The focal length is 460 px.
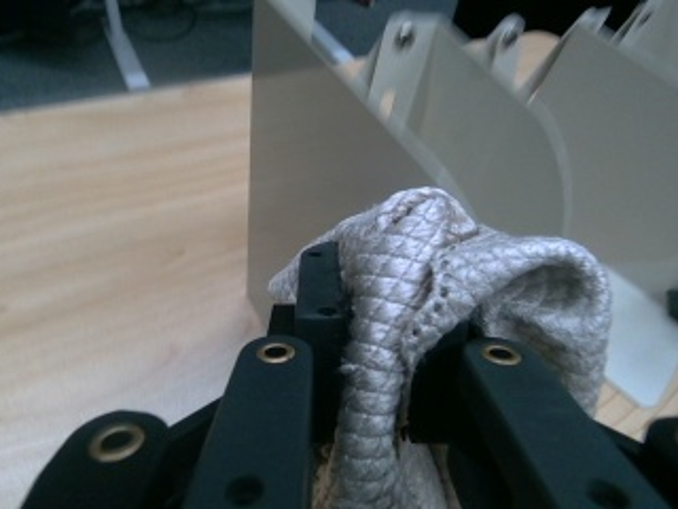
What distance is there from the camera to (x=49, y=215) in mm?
277

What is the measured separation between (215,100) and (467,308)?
354 millimetres

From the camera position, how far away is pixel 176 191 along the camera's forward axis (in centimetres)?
30.9

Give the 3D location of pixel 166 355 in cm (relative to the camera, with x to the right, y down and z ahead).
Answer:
(-9.1, 5.3, 23.7)

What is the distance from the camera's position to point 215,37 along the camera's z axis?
162.5 centimetres

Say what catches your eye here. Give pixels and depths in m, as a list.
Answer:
- quilted grey cloth (460, 287): 0.084 m

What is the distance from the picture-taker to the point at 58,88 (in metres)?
1.299

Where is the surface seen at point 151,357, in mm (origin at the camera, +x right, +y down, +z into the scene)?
(-98, 54, 234)

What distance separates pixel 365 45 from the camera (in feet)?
5.668

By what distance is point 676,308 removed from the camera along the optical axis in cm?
30.9

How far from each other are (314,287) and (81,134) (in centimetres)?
31.6

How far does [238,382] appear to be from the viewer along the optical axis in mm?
66

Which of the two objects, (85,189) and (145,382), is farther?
(85,189)

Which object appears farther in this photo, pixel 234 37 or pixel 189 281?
pixel 234 37

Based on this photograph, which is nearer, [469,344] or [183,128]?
[469,344]

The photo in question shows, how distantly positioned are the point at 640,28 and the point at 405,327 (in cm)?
28.1

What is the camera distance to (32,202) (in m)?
0.280
